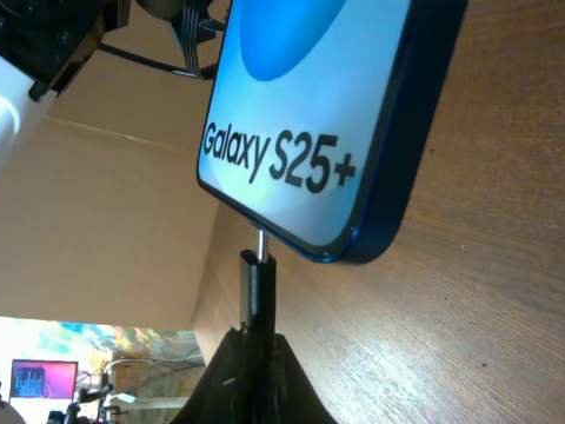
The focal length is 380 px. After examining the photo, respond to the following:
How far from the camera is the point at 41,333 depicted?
1.87 metres

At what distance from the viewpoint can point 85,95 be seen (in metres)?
0.69

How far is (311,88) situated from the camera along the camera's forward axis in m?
0.06

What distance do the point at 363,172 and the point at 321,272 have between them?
0.39 meters

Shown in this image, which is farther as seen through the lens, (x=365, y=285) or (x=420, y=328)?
(x=365, y=285)

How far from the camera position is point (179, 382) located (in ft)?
7.03

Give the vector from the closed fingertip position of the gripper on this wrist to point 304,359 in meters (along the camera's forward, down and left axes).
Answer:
(0.338, 0.132, -0.029)

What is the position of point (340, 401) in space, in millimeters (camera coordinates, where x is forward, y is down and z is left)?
(366, 180, -55)

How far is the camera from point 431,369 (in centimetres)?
28.4

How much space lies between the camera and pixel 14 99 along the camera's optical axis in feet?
0.55

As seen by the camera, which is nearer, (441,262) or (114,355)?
(441,262)

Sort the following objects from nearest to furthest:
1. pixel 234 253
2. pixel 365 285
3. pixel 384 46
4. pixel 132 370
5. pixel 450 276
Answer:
pixel 384 46 < pixel 450 276 < pixel 365 285 < pixel 234 253 < pixel 132 370

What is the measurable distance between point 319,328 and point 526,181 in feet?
0.82

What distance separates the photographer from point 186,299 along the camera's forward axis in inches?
33.39

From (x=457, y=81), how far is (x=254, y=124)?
11.18 inches

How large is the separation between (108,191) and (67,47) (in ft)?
2.03

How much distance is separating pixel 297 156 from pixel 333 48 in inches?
0.70

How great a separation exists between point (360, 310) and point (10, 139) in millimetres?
305

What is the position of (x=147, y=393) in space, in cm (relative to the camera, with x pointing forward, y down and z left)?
(196.6, 95.6, 70.9)

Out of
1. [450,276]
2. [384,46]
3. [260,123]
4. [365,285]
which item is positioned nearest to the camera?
[384,46]

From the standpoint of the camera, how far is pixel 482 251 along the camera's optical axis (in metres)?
0.27

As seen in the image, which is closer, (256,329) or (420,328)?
(256,329)

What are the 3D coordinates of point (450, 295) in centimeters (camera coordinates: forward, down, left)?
(28.1, 6.0, -12.1)

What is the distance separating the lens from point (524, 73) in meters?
0.26

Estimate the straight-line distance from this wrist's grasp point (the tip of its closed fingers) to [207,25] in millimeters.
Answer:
199

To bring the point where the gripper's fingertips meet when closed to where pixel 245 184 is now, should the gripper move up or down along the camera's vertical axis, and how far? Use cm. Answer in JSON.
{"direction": "up", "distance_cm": 4.0}

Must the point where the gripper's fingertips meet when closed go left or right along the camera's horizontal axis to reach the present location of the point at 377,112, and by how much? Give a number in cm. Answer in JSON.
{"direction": "right", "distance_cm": 1.8}
